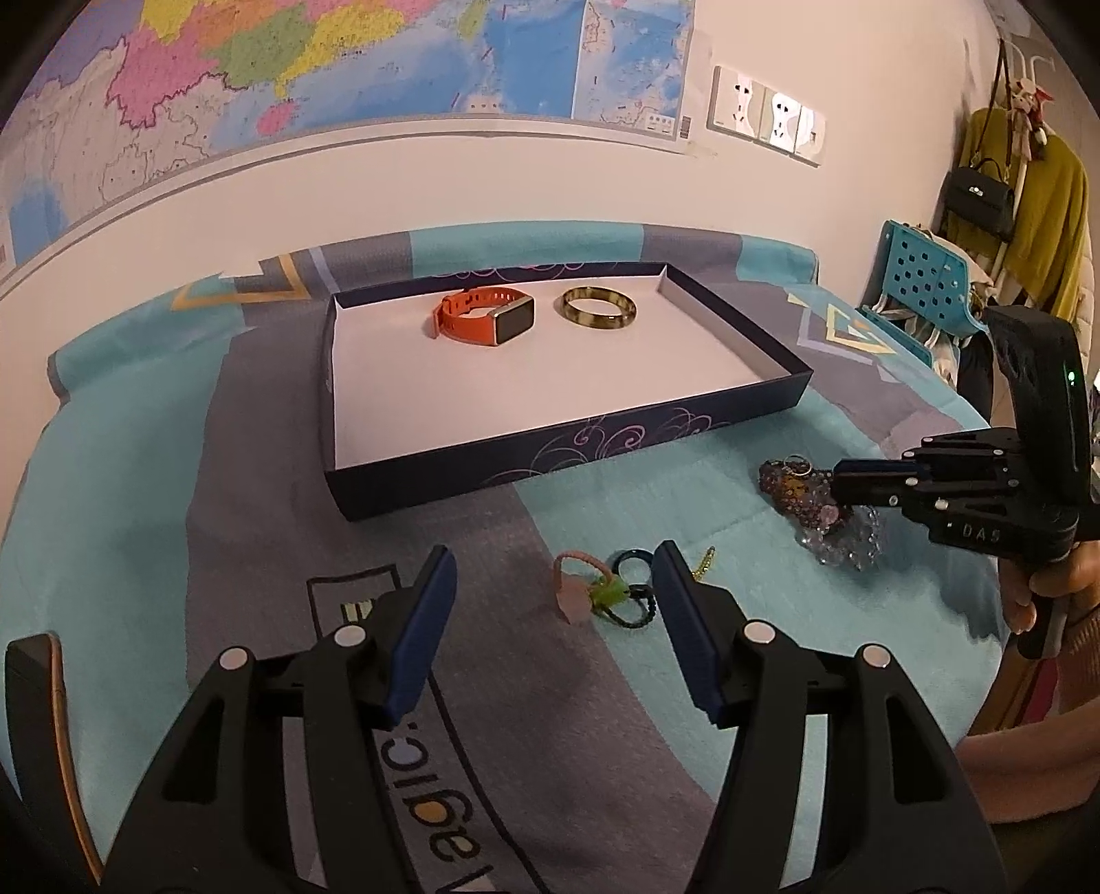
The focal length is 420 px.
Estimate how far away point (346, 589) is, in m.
0.146
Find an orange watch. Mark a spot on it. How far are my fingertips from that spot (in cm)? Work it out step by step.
Where the fingertips would meet: at (551, 554), depth ≈ 13.1 cm
Orange watch: at (509, 318), depth ≈ 27.3 cm
Forward = object depth - fingertip depth = 27.3 - 13.1 = 14.2 cm
Right of the fingertips ≈ -2.8 cm
Down from the fingertips ≈ -11.9 cm
Straight-line distance = √(forward² + right² + down²) = √(14.2² + (-2.8)² + (-11.9)²) = 18.7 cm
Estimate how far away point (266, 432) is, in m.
0.200
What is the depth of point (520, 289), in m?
0.322
